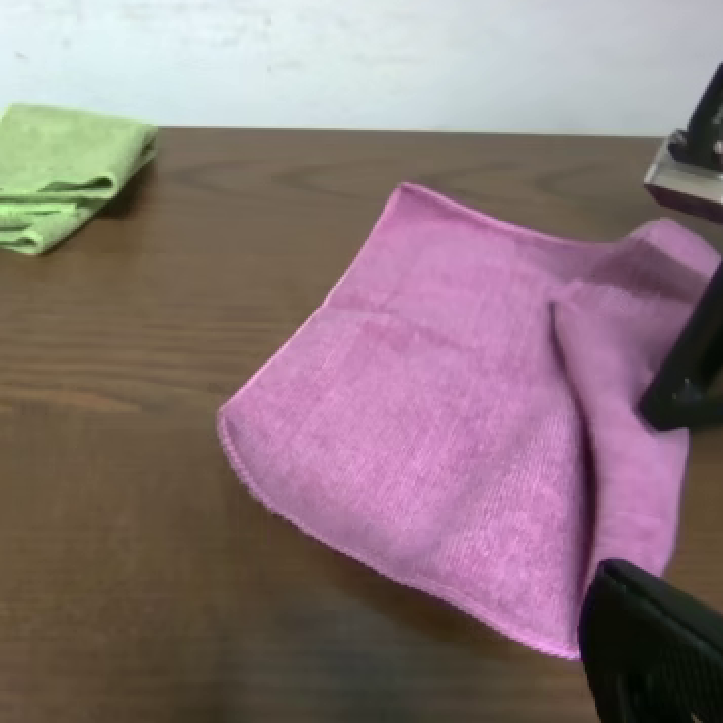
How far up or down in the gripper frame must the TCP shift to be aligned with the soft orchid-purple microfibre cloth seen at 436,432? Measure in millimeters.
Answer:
Down: 101 millimeters.
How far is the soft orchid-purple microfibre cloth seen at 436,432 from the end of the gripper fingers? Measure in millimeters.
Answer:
Roughly 239 millimeters.
